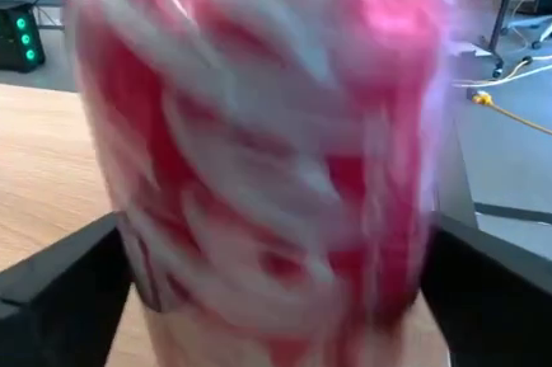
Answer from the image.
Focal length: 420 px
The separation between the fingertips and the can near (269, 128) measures 5.3 cm.
